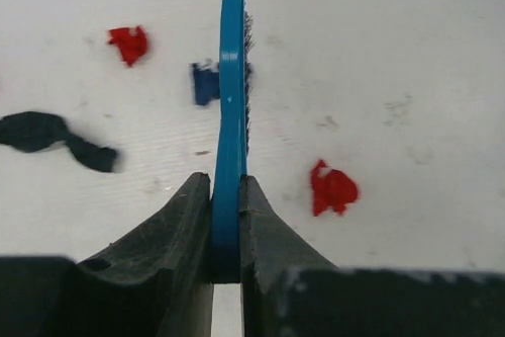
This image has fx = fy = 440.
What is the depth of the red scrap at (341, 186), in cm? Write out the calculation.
Real span ≈ 4.2 cm
Edges: (312, 188), (357, 186)
Apparent span = √((357 − 312)² + (188 − 186)²) = 45 px
Depth = focal length × real span / apparent span = 440 × 4.2 / 45 = 41.1 cm
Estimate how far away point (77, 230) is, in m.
0.412
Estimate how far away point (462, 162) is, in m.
0.418
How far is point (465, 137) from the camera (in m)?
0.420
